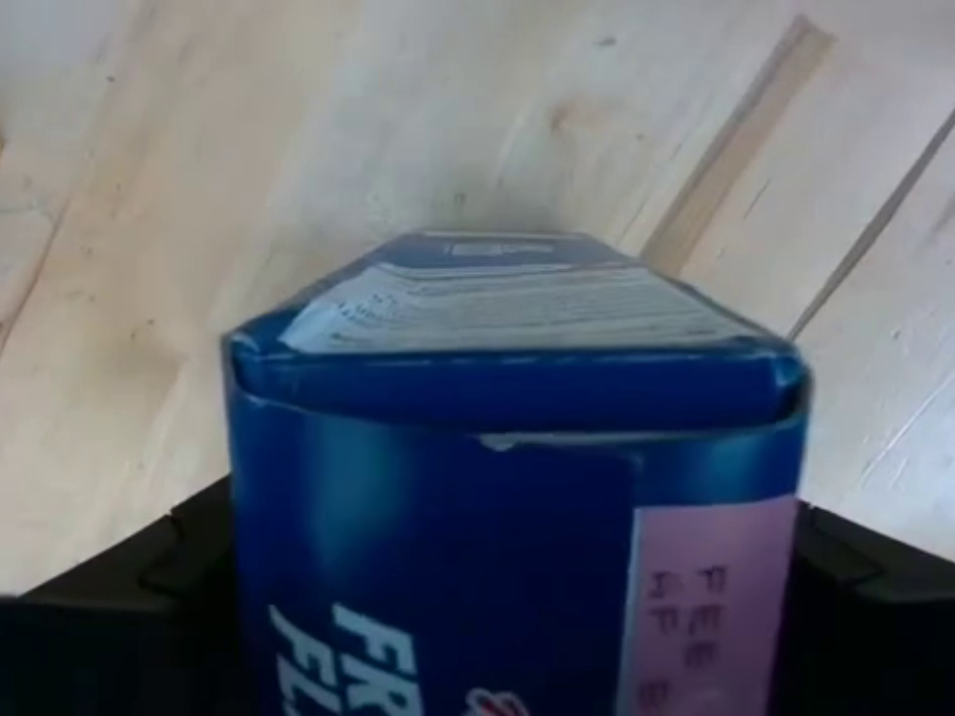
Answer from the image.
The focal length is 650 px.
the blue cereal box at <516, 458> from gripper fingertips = 6.2 centimeters.
